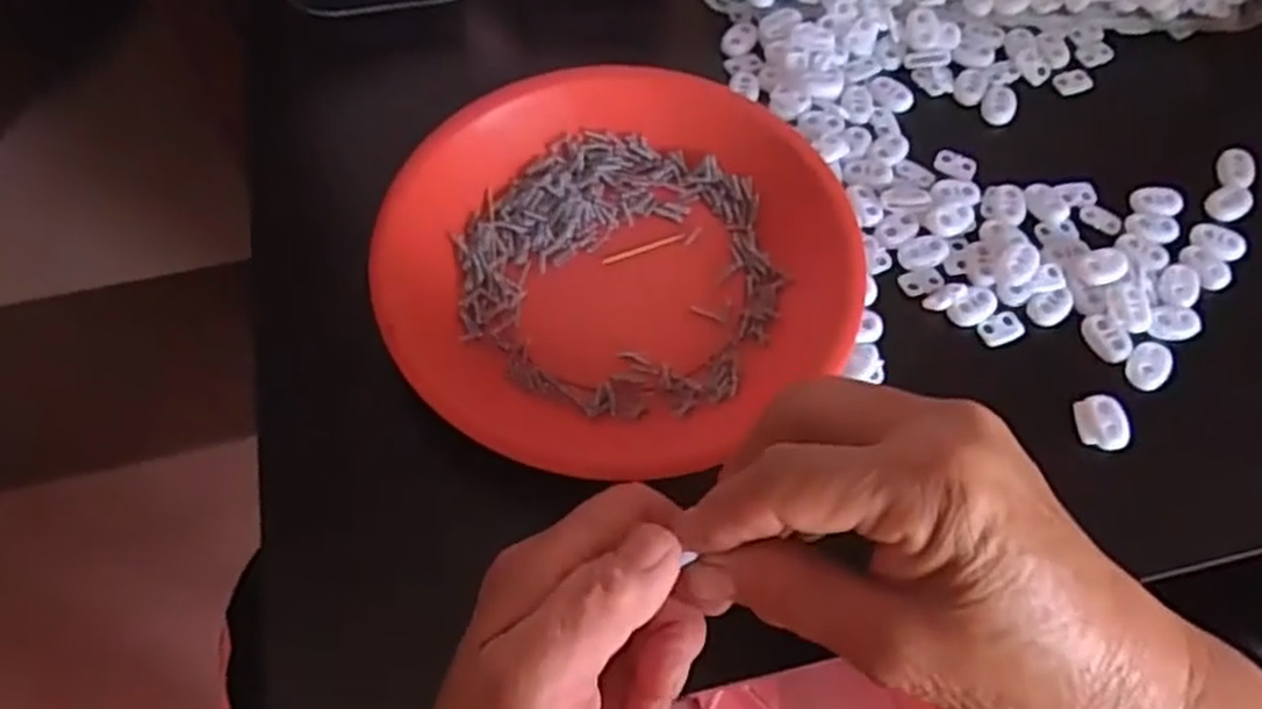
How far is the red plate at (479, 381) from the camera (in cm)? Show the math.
Opposite edges: (368, 272), (867, 272)
Real span ≈ 20.8 cm
Apparent span = 867 - 368 = 499 px
Focal length ≈ 870 px
Distance = focal length × real span / apparent span = 870 × 20.8 / 499 = 36.3 cm
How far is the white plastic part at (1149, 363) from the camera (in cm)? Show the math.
Opposite edges: (1149, 341), (1149, 392)
Real span ≈ 2.1 cm
Apparent span = 392 - 341 = 51 px
Distance = focal length × real span / apparent span = 870 × 2.1 / 51 = 35.8 cm
